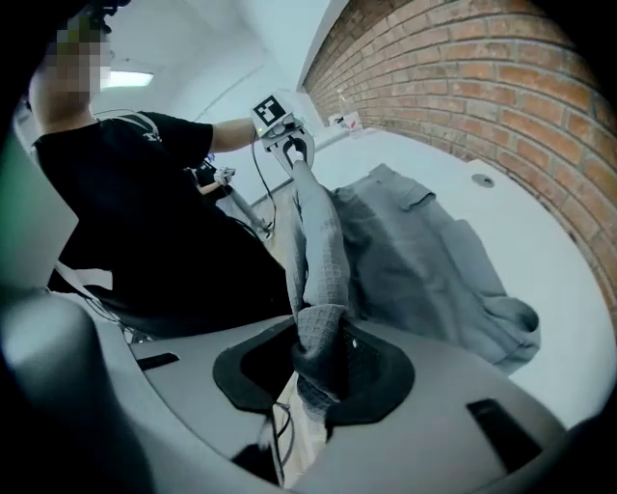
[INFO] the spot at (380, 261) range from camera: 0.253 meters.
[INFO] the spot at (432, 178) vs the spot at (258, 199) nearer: The spot at (432, 178).
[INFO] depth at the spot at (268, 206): 2.903 meters.
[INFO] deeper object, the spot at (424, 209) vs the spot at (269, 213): The spot at (269, 213).
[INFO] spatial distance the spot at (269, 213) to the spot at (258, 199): 0.895 meters.
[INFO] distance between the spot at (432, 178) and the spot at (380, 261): 0.306 meters.
